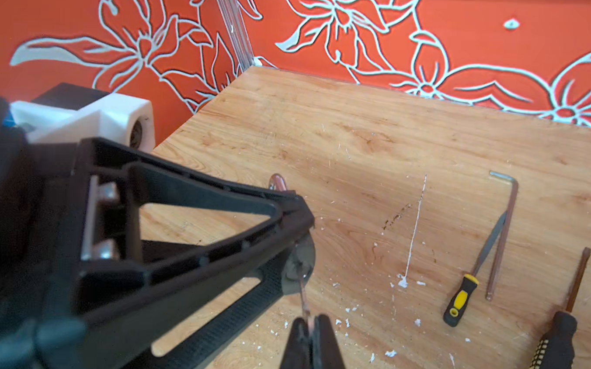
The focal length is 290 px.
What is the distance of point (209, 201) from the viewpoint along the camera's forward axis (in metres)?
0.112

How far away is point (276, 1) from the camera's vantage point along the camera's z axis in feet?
2.181

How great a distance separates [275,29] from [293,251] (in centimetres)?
72.3

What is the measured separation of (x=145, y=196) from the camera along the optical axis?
10.8 centimetres

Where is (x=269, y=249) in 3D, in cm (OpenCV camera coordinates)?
(-0.8, 2.0, 10.0)

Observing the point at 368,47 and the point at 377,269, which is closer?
the point at 377,269

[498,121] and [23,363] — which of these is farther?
[498,121]

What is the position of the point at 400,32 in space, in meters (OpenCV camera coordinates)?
(0.206, -0.280, 0.546)

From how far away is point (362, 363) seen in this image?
0.326m

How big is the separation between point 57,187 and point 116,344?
0.141 feet

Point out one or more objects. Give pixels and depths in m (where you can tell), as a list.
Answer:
- hex key [505,229]: 0.371 m
- thin key [303,295]

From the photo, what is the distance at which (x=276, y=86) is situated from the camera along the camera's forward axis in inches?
28.29

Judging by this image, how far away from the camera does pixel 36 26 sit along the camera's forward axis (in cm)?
48.8

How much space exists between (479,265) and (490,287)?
2.5 centimetres

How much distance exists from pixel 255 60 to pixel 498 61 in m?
0.602

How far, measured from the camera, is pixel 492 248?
365mm

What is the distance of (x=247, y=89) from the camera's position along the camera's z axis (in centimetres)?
73.8

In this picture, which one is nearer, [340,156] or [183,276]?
[183,276]
